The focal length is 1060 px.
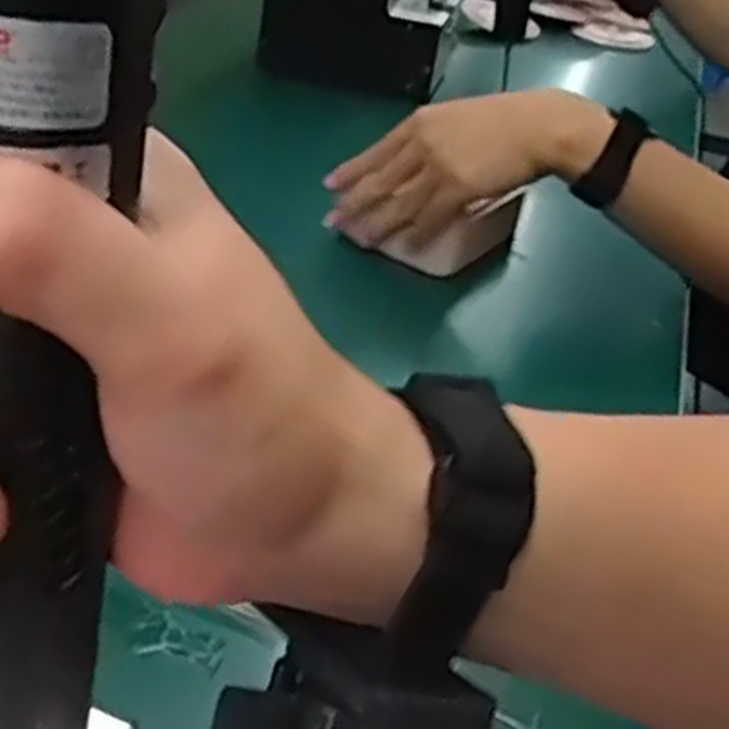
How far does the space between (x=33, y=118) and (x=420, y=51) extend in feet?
3.010

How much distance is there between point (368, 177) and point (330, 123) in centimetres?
34.0

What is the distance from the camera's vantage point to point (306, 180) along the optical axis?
1.046m

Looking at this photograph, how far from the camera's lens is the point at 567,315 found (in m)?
0.835

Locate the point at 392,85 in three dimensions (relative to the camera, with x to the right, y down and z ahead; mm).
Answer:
(28, -278, 1043)

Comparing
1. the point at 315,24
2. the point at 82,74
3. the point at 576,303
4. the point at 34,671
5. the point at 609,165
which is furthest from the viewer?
the point at 315,24

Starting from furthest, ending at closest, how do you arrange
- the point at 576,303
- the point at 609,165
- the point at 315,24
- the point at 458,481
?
the point at 315,24 → the point at 576,303 → the point at 609,165 → the point at 458,481

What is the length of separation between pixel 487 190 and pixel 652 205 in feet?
0.348

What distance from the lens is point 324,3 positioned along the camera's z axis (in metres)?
1.013

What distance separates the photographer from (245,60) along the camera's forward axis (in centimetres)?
106.9

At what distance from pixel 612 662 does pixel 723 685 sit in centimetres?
3.2

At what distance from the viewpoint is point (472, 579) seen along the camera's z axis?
221 millimetres

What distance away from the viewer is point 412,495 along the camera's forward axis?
21.5 centimetres

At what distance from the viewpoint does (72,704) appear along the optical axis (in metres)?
0.246

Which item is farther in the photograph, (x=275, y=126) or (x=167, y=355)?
(x=275, y=126)

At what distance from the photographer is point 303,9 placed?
3.360ft

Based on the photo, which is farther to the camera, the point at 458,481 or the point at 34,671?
the point at 34,671

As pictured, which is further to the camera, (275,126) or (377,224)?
(275,126)

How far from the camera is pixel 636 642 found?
0.847 feet

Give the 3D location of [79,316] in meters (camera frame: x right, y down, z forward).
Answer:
(-0.042, -0.007, 0.153)

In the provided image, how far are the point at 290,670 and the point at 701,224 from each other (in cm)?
55.3

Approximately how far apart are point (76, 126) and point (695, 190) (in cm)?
60.6

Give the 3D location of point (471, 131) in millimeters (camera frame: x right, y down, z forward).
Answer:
(71, -155, 704)
